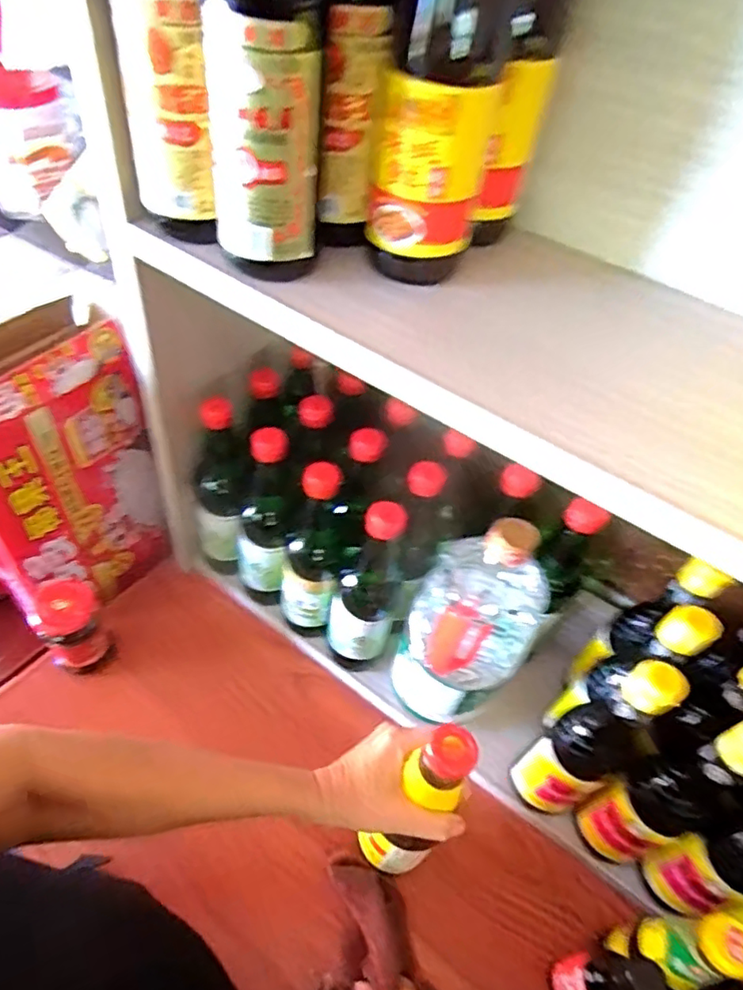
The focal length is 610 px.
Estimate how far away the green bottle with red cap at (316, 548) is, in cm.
65.4
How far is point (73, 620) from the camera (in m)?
0.661
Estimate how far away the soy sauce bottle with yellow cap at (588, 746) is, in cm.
54.1
